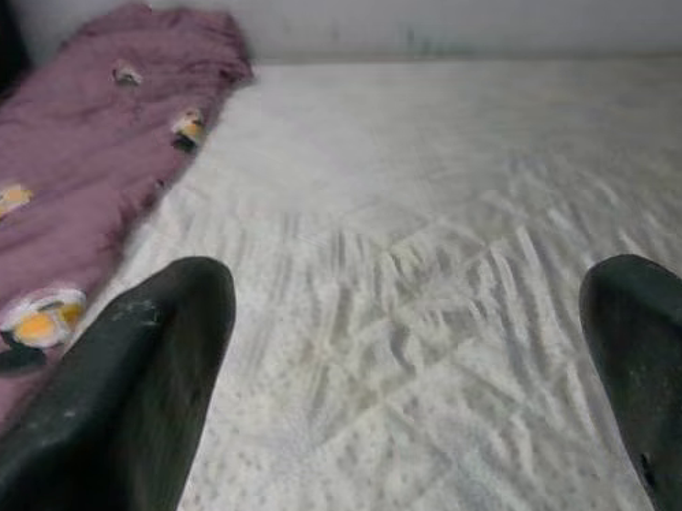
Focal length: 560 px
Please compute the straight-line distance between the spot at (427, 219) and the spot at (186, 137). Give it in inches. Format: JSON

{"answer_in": 19}

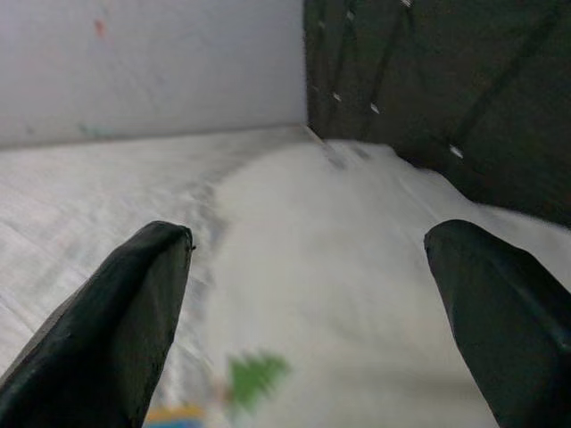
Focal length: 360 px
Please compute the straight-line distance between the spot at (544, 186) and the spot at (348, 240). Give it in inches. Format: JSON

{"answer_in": 7}

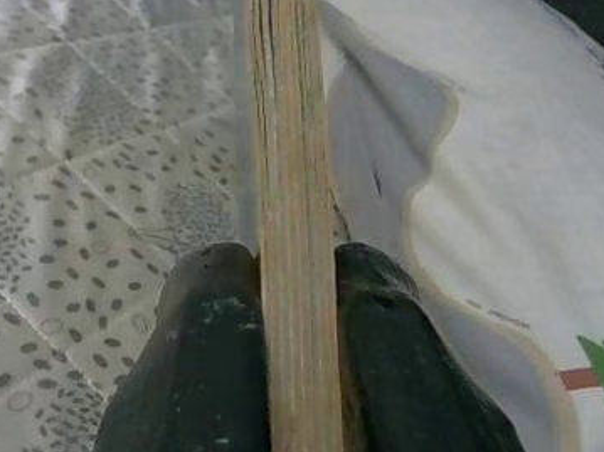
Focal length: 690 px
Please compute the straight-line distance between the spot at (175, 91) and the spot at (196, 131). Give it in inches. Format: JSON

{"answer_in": 2}

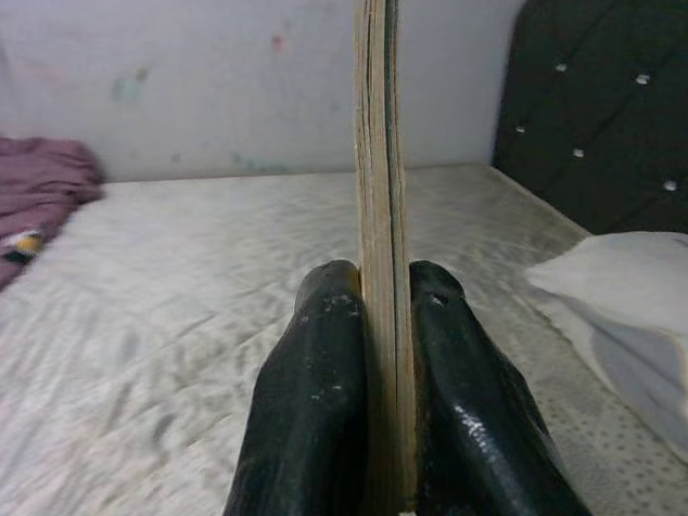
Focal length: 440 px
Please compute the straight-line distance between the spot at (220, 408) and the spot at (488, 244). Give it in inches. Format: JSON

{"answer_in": 26}

